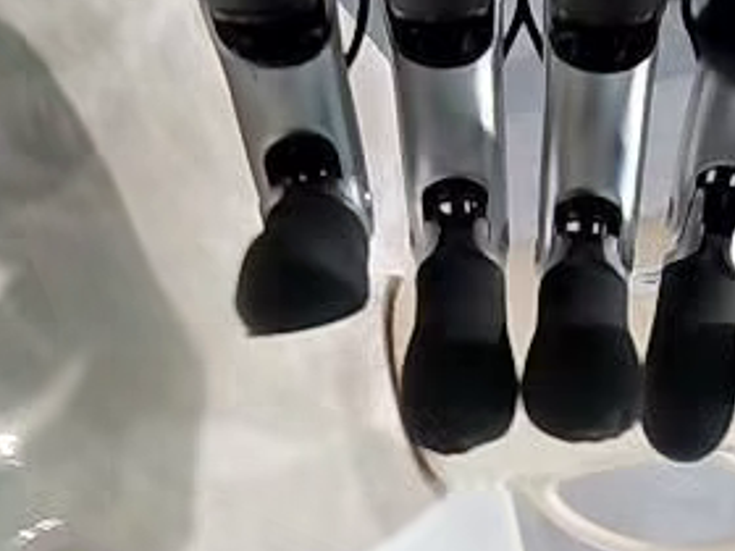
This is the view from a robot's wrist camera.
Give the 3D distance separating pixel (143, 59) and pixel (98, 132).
2.1 centimeters
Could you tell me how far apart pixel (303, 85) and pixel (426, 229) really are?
3.6 centimeters
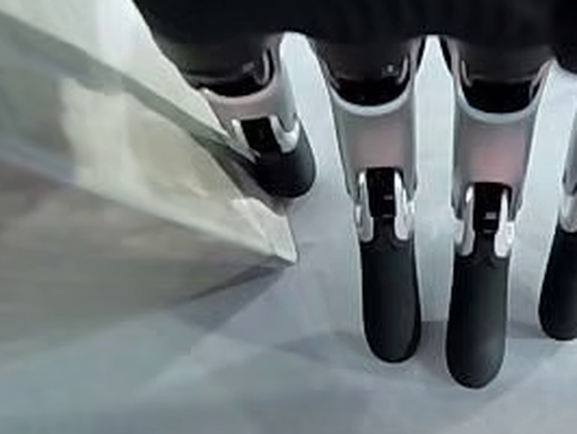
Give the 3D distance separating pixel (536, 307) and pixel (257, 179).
8.0 centimeters
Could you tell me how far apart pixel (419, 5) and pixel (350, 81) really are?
4.7 centimeters
